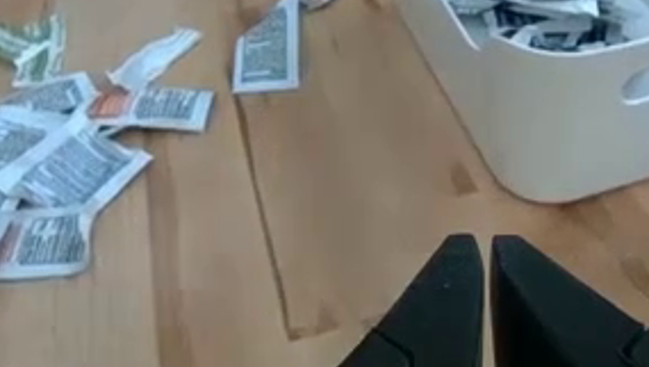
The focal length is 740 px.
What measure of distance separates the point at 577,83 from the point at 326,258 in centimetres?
11.5

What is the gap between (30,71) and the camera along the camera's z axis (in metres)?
0.398

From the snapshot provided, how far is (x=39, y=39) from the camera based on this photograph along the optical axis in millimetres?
419

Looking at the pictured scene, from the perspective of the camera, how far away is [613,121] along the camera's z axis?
254 millimetres

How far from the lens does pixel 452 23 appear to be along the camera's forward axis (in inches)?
11.37

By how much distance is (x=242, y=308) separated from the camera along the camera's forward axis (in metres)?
0.279

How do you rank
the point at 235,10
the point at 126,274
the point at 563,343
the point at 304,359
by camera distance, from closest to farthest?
the point at 563,343 → the point at 304,359 → the point at 126,274 → the point at 235,10

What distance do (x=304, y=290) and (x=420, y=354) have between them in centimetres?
21.2

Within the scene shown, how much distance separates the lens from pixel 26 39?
16.51 inches

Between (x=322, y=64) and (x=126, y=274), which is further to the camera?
(x=322, y=64)

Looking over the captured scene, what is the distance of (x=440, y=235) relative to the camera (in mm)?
289

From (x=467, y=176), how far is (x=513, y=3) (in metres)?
0.084

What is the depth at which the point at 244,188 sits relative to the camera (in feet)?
1.055

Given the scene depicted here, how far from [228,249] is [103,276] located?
0.048 m

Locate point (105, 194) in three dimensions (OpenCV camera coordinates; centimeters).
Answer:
(-9.0, 0.4, 32.7)

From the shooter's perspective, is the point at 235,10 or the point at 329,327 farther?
the point at 235,10

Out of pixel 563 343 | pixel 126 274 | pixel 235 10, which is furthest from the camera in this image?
pixel 235 10

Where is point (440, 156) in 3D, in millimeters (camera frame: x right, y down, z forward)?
(51, -12, 319)

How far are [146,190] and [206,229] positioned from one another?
1.46 inches

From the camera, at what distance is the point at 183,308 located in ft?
0.929

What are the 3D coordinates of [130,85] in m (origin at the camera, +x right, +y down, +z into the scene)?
(-0.093, -0.048, 0.378)

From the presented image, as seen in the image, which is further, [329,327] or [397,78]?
[397,78]

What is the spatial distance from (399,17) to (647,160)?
16.8 cm
